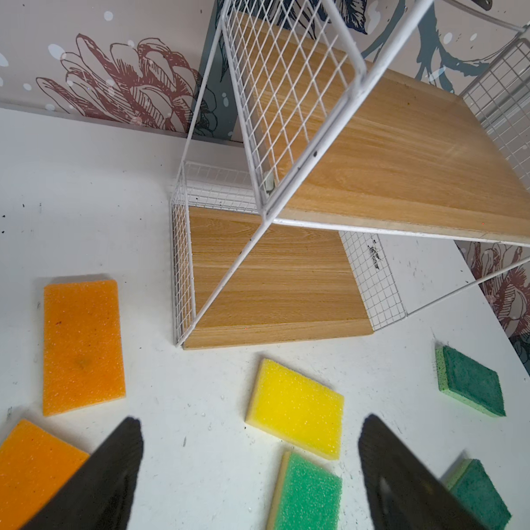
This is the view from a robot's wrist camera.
### In 'the orange foam sponge at pixel x=84, y=363 is ___ the camera than the green sponge at pixel x=470, y=383', which phrase, farther from or closer to, would make the sentence right?
Closer to.

### Is the green sponge at pixel x=470, y=383's pixel column index in the image lower than the orange foam sponge at pixel x=84, y=363's?
No.

### Suppose we store range-from-camera for the orange foam sponge at pixel x=84, y=363 and the green sponge at pixel x=470, y=383. Which gets the maximum of the two ranges, the green sponge at pixel x=470, y=383 or the orange foam sponge at pixel x=84, y=363?
The green sponge.

### Suppose the yellow foam sponge at pixel x=296, y=409 stays put and the green sponge at pixel x=470, y=383 is blown toward it. Would the green sponge at pixel x=470, y=383 drift to the right in the photo?
No.

### To push the orange foam sponge at pixel x=84, y=363 away from the yellow foam sponge at pixel x=296, y=409, which side of the orange foam sponge at pixel x=84, y=363 does my hand go on, right or left, from the camera's view?
Right.

